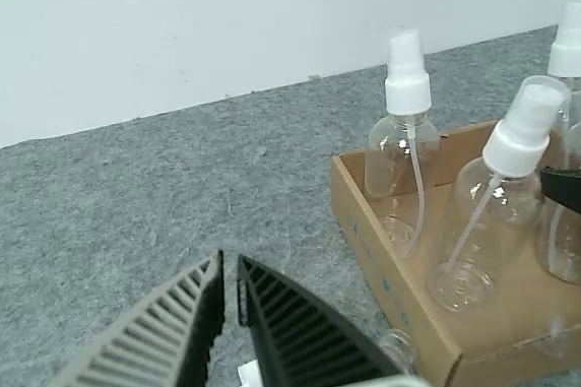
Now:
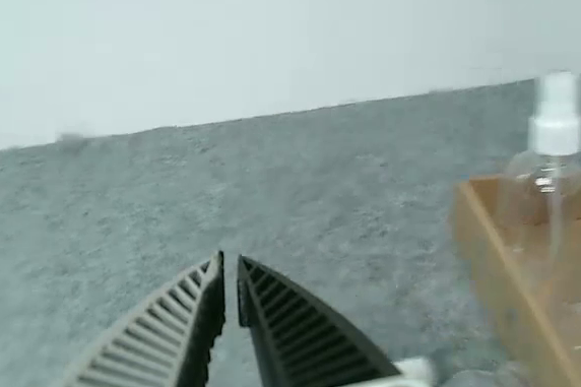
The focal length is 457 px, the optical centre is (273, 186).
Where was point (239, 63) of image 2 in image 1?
[110, 64]
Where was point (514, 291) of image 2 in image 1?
[388, 261]
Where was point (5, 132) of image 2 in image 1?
out of view
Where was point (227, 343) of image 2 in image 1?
hidden
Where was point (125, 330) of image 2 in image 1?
on the gripper
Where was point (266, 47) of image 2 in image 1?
[137, 45]
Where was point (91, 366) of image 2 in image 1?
on the gripper
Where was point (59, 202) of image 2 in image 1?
out of view
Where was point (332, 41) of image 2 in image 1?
[206, 35]
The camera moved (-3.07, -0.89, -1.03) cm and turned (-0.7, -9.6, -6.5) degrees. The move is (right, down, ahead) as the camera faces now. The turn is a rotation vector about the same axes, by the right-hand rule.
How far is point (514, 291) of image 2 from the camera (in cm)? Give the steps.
In image 1: (388, 261)
Lens distortion: small
Corrected for the turn = (388, 261) rotated by (0.7, 9.6, 6.5) degrees = (464, 277)
Shift in x = 464 - 514 = -50 px
Pixels from centre = 464 - 273 = 191 px
Depth = (focal length * move right - pixels from centre * move ahead) / shift = (457 * (-3.07) - 191 * (-1.03)) / (-50) = (-1402.99 - (-196.73)) / (-50) = -1206.26 / (-50) = 24.1 cm
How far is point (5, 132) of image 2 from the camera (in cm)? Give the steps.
In image 1: out of view, so can't triangulate
Depth ≈ 49.7 cm
